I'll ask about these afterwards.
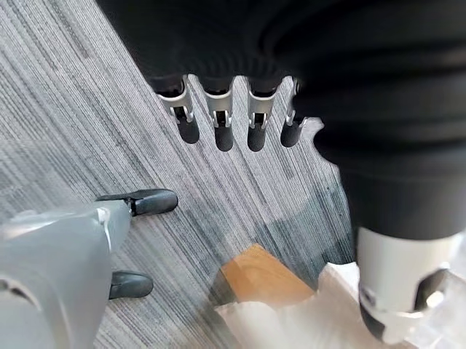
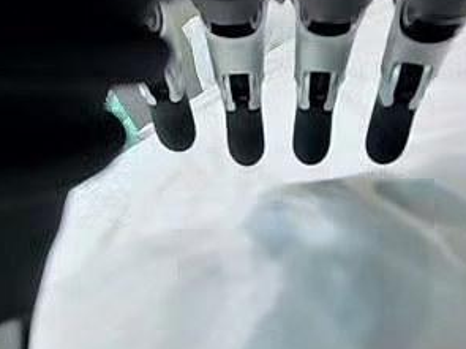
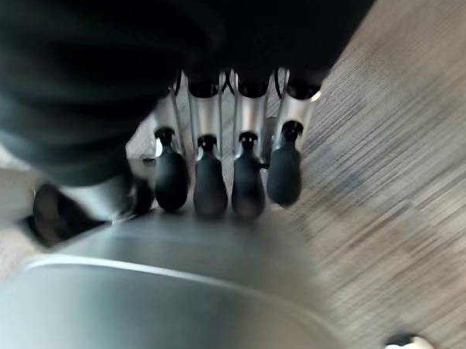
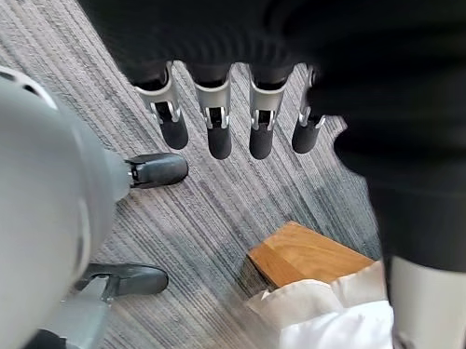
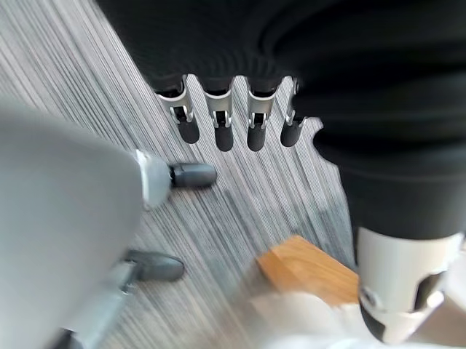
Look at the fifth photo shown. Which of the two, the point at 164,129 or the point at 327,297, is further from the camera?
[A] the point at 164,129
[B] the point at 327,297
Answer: [A]
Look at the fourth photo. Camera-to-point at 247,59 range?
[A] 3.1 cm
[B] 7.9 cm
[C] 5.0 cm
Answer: [B]
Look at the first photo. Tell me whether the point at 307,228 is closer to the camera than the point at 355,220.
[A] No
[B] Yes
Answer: [A]
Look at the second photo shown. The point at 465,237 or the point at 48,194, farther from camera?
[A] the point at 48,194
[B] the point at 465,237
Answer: [B]
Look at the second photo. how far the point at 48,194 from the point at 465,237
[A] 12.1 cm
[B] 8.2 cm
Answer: [A]
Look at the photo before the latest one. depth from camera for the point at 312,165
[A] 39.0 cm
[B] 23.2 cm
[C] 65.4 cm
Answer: [C]
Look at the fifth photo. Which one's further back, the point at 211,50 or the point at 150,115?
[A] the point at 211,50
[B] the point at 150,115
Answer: [B]
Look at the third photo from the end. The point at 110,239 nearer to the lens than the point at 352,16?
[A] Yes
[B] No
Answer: [B]
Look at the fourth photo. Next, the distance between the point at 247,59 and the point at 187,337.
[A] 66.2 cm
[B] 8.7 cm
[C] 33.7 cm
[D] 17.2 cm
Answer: [A]
